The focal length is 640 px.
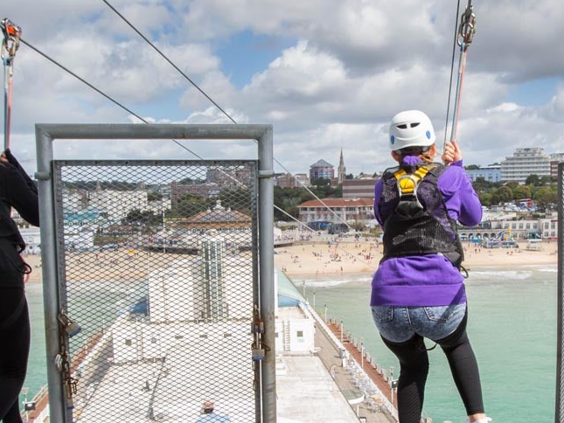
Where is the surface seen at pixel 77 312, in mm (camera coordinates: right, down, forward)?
(-765, 382, 2494)

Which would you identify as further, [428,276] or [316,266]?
[316,266]

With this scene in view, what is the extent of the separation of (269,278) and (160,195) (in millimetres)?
508

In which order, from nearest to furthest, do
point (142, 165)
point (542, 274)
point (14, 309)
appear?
point (142, 165), point (14, 309), point (542, 274)

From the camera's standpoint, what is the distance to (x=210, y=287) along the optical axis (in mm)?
2697

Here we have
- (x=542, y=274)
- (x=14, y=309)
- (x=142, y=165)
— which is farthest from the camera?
(x=542, y=274)

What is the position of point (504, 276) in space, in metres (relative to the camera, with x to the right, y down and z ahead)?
(24.20, 7.11, 67.93)

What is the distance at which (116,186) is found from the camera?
94.4 inches

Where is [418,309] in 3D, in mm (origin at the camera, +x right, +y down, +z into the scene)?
(555, 401, 2566)

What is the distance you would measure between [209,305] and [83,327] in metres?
0.51

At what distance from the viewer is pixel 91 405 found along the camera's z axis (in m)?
2.71

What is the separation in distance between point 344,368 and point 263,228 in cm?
2860

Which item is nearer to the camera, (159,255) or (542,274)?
(159,255)

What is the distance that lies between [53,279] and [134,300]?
0.37 m

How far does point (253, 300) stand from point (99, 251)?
0.60 meters

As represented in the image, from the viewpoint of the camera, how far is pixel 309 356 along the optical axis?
103 feet

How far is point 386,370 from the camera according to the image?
3354 cm

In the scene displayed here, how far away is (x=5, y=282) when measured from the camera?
9.19 ft

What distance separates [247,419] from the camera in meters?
2.79

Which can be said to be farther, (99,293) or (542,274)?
(542,274)

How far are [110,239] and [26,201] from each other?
0.52 metres

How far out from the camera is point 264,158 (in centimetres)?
241

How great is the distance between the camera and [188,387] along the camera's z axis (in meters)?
2.69
